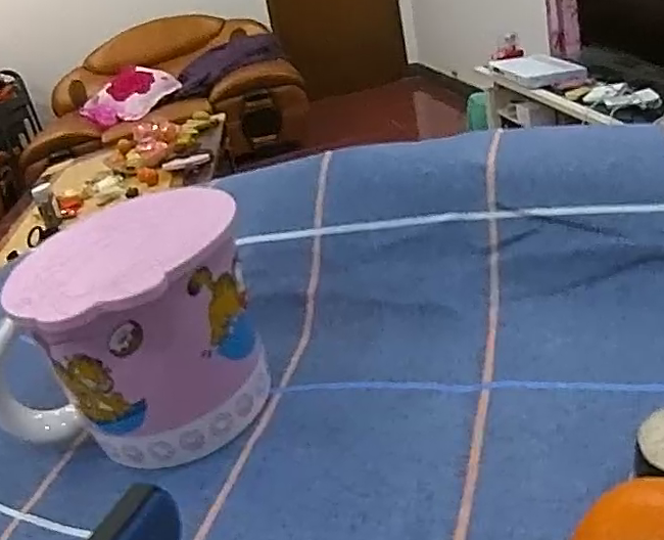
Q: For the log: distance between the point at (423, 96) and the point at (158, 66)? Report lengths in meters.
A: About 1.65 m
Q: Between the point at (521, 167) and the point at (242, 12), how far is it? Report lengths in meters.
A: About 4.06 m
Q: Say which is nearer to the lens: the point at (158, 66) or the point at (521, 167).
A: The point at (521, 167)
Q: Tell me how far into the scene the point at (31, 242) sits, measured from the camera. Report lengths in meters.
A: About 1.57 m
Q: What distance is there between the point at (606, 18) and the point at (35, 523)? Report lengths in meters.
A: About 1.98 m
